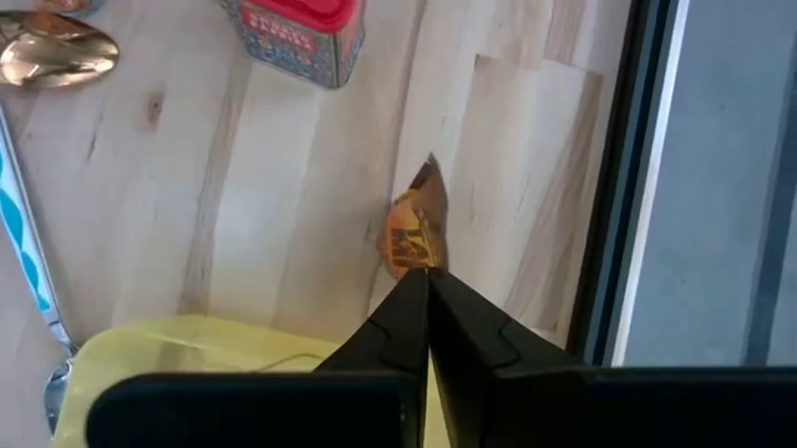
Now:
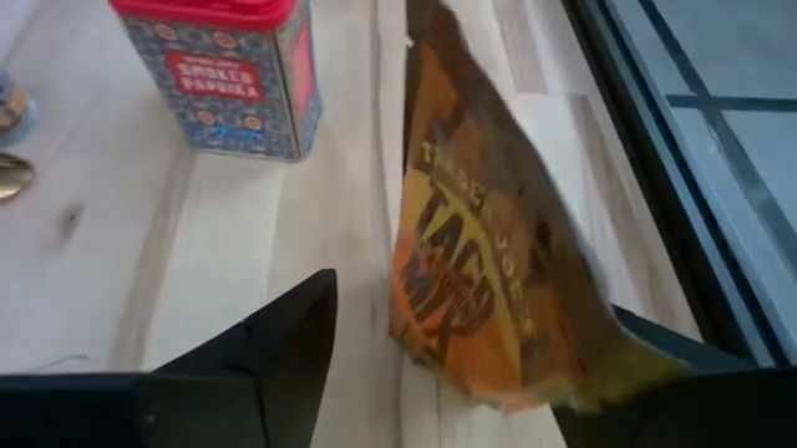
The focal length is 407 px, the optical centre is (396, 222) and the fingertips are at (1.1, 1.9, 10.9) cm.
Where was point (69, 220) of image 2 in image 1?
[153, 107]
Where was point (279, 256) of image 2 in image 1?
[311, 171]
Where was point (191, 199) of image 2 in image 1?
[247, 105]
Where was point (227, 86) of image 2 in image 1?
[287, 36]
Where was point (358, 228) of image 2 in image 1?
[372, 164]
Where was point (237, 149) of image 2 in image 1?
[287, 69]
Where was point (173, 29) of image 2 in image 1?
[252, 3]
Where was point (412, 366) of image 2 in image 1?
[385, 270]
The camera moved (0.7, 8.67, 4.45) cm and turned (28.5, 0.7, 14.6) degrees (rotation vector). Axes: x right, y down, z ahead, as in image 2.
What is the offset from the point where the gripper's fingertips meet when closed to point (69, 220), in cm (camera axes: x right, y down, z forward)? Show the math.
Match in image 1: (153, 107)
Lens distortion: small
With the camera's turn undone = (153, 107) rotated by (-28.5, -0.7, -14.6) degrees = (145, 380)
Parallax in y = 380 - 220 = 160 px
Pixels from centre = 380 - 222 = 158 px
Depth = (focal length * move down - pixels from centre * move ahead) / parallax = (407 * 8.67 - 158 * 4.45) / 160 = (3528.69 - 703.1) / 160 = 2825.59 / 160 = 17.7 cm
Right of the camera: about -14.4 cm
Down from the camera: about -0.1 cm
From the fingertips = (right, down, depth) - fingertips = (-14.4, -0.1, 17.7) - (1.1, 1.9, 10.9) = (-15.5, -2.0, 6.8) cm
Between the fingers? no
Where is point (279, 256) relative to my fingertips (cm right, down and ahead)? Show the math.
Match in image 1: (311, 171)
Lens distortion: small
With the camera's turn undone = (311, 171) rotated by (-28.5, -0.7, -14.6) degrees = (315, 406)
Parallax in y = 406 - 256 = 150 px
Pixels from centre = 406 - 222 = 184 px
Depth = (focal length * move down - pixels from centre * move ahead) / parallax = (407 * 8.67 - 184 * 4.45) / 150 = (3528.69 - 818.8) / 150 = 2709.89 / 150 = 18.1 cm
Right of the camera = (x - centre x) * depth / focal length = (279 - 396) * 18.1 / 407 = -5.2 cm
Down from the camera = (y - centre y) * depth / focal length = (256 - 222) * 18.1 / 407 = 1.5 cm
From the fingertips = (right, down, depth) - fingertips = (-5.2, 1.5, 18.1) - (1.1, 1.9, 10.9) = (-6.3, -0.4, 7.2) cm
Between the fingers? no
